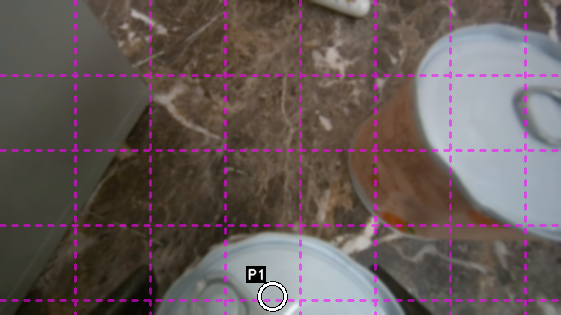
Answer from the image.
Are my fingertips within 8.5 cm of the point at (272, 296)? Yes
